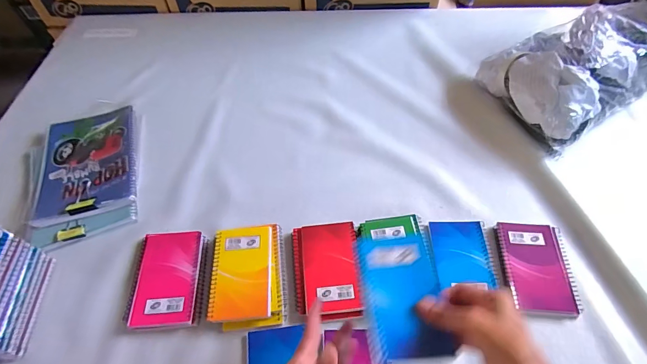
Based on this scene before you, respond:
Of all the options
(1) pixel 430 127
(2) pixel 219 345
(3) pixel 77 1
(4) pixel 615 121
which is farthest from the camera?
(3) pixel 77 1

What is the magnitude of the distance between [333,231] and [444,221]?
18.2 centimetres

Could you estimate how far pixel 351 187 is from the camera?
0.604 meters

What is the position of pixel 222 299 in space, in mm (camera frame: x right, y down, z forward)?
(-137, 160, 478)

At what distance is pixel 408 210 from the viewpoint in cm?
57.9

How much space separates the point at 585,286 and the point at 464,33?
23.39 inches

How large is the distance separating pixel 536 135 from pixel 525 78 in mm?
102

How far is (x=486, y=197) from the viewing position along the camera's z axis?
1.925 feet

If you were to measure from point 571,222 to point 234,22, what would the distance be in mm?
864

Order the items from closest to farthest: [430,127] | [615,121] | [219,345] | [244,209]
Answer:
1. [219,345]
2. [244,209]
3. [430,127]
4. [615,121]

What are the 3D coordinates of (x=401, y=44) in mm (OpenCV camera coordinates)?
(179, -314, 807)

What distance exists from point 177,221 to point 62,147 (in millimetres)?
272

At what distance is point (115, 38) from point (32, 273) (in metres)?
0.621

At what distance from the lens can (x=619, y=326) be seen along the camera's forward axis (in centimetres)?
47.2

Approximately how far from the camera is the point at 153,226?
0.569 meters

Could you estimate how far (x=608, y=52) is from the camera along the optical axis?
0.598 m

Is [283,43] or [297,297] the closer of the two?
[297,297]

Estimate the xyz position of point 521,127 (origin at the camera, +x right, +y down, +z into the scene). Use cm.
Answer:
(35.8, -9.9, 63.7)

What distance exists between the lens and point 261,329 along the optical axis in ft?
1.544

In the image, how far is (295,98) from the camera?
712 mm

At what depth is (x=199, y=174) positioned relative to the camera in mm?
618

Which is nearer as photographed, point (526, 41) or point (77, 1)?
point (526, 41)
